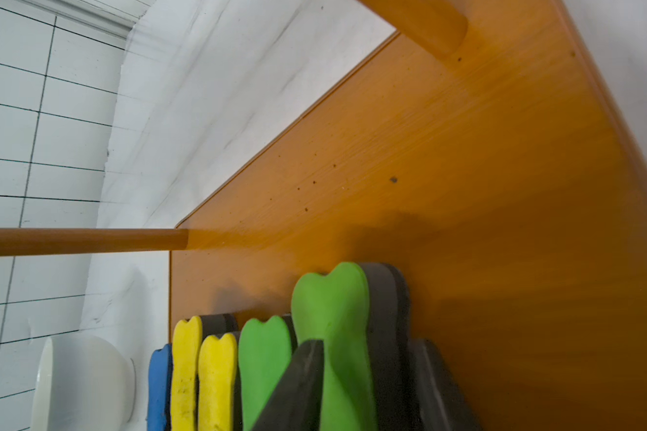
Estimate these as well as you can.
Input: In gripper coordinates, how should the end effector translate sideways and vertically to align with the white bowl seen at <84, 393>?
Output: Left 238 mm, then down 191 mm
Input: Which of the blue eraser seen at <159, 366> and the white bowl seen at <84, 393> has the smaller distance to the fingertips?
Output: The blue eraser
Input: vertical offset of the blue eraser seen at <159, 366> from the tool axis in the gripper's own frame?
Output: Down 98 mm
